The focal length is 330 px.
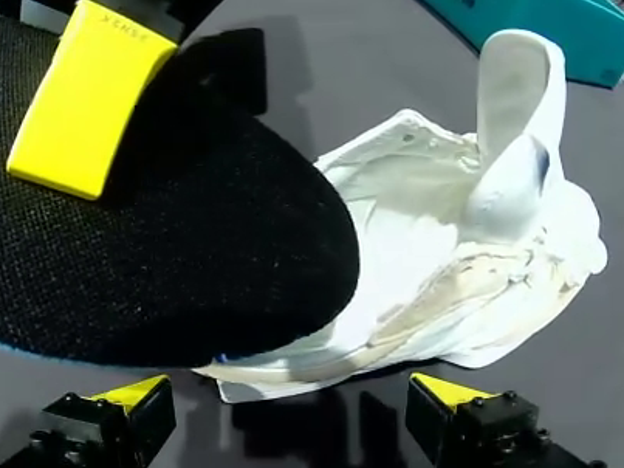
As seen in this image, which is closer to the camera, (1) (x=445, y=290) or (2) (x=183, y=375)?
(1) (x=445, y=290)

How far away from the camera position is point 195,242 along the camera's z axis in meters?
0.068

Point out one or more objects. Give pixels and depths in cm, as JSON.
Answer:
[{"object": "crumpled white shoe", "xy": [469, 247], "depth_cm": 9.1}]

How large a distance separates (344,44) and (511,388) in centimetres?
37.7

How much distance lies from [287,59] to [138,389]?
1.130ft

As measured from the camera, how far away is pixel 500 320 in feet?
0.459

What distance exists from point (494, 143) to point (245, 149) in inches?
3.72

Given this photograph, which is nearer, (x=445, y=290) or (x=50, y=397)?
(x=445, y=290)

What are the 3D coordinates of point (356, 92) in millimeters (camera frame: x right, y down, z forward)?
(44, -138, 296)

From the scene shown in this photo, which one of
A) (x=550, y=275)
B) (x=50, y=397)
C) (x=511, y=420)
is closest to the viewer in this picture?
(x=511, y=420)

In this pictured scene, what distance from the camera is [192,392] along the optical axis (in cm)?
17.8

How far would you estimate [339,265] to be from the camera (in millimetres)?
101

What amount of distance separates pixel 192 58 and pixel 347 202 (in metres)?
0.329

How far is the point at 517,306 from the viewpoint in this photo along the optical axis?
14.1cm

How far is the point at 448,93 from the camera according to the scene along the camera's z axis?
0.295 meters

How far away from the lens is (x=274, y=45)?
1.136 ft

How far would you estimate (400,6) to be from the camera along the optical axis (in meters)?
0.401

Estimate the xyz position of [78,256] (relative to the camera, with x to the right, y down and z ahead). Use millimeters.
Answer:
(-42, 3, 48)
